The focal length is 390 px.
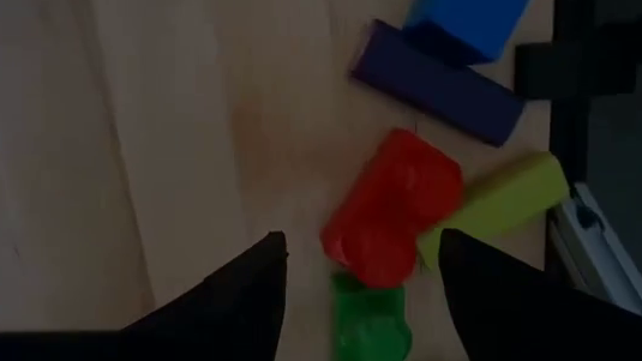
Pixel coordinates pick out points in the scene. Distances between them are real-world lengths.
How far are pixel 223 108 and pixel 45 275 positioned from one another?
0.109 m

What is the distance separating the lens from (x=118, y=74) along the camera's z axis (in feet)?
0.520

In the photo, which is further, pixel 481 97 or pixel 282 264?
pixel 481 97

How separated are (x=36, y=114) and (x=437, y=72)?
16.4cm

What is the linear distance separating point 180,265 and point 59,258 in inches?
2.03

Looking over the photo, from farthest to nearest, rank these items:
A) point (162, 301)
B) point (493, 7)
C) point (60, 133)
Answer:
point (162, 301), point (60, 133), point (493, 7)

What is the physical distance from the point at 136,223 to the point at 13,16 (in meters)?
0.092

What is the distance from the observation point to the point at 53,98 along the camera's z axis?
0.518 ft

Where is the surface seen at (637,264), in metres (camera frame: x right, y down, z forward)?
(0.177, 0.047, 0.210)

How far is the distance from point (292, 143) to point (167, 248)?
0.244 ft

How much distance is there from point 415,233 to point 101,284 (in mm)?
142

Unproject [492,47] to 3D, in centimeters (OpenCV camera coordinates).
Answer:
(6.3, -4.9, 14.0)

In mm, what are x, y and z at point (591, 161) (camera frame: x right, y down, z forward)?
(136, -10, 190)

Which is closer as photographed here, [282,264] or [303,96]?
[282,264]

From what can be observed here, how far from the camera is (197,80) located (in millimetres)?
162

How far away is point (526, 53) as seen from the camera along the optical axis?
0.561 ft

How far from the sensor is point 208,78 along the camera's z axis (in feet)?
0.534

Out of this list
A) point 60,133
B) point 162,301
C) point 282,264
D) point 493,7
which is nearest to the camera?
point 282,264

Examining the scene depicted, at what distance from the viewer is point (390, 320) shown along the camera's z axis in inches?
6.35

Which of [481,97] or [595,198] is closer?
[481,97]

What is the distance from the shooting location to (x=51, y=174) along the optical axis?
16.5 centimetres

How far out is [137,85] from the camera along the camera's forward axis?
6.30 inches

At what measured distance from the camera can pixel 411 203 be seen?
5.92 inches
